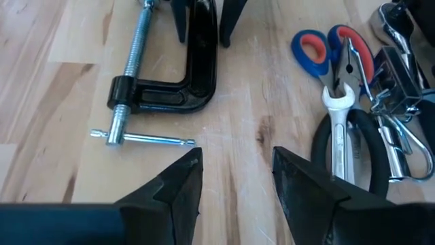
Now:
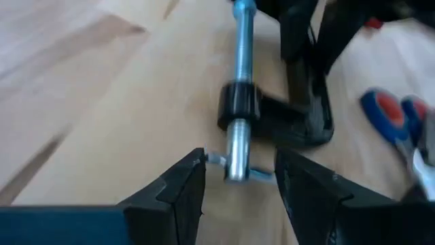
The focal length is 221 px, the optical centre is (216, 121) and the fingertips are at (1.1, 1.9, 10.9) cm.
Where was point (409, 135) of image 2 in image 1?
[330, 68]
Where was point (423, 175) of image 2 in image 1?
[330, 107]
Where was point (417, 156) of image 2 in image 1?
[325, 92]
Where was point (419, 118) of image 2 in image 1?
[339, 48]
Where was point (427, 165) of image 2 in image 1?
[333, 98]
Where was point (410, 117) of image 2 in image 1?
[332, 48]
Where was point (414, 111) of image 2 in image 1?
[337, 41]
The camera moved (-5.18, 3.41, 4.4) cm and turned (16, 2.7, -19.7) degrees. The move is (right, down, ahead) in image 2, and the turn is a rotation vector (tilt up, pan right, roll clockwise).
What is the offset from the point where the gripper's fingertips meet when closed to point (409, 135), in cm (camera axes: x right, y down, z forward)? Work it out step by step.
Match in image 1: (330, 68)
Lens distortion: small
Without the rotation = (330, 68) rotated by (-16, -2.7, 19.7) degrees = (317, 168)
Disparity in x = 317 - 409 = -92 px
Pixels from centre = 317 - 216 = 101 px
Depth = (focal length * move right - pixels from centre * move ahead) / disparity = (221 * (-5.18) - 101 * 4.4) / (-92) = (-1144.78 - 444.4) / (-92) = -1589.18 / (-92) = 17.3 cm
Right of the camera ~ 15.3 cm
Down from the camera ~ 1.1 cm
From the fingertips = (right, down, depth) - fingertips = (15.3, 1.1, 17.3) - (1.1, 1.9, 10.9) = (14.2, -0.8, 6.4) cm
If I closed now, would that point be between the fingertips? no
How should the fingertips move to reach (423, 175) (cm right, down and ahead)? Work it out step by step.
Match in image 1: (330, 107)
Lens distortion: small
Without the rotation = (330, 107) rotated by (-16, -2.7, 19.7) degrees = (309, 207)
Disparity in x = 309 - 423 = -114 px
Pixels from centre = 309 - 216 = 93 px
Depth = (focal length * move right - pixels from centre * move ahead) / disparity = (221 * (-5.18) - 93 * 4.4) / (-114) = (-1144.78 - 409.2) / (-114) = -1553.98 / (-114) = 13.6 cm
Right of the camera = (x - centre x) * depth / focal length = (423 - 216) * 13.6 / 221 = 12.7 cm
Down from the camera = (y - centre y) * depth / focal length = (175 - 121) * 13.6 / 221 = 3.3 cm
From the fingertips = (right, down, depth) - fingertips = (12.7, 3.3, 13.6) - (1.1, 1.9, 10.9) = (11.6, 1.4, 2.7) cm
If I closed now, would that point be between the fingertips? no
